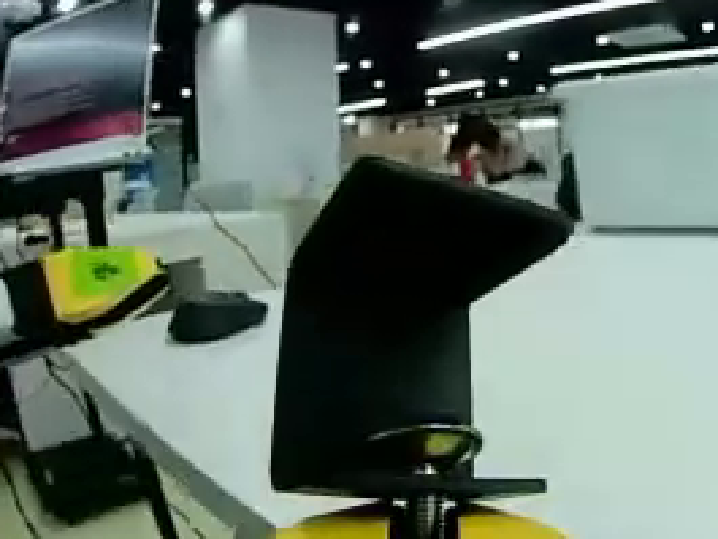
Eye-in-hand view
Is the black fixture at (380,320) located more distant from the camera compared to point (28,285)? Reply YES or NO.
NO.
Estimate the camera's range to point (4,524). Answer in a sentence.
Point (4,524) sits about 1348 mm away.
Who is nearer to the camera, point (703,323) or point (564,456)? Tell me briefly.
point (564,456)
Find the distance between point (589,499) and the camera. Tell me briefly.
About 186 mm from the camera.
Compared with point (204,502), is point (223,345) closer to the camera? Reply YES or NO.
NO.
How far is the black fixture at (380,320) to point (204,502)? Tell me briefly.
Just about 170 mm.
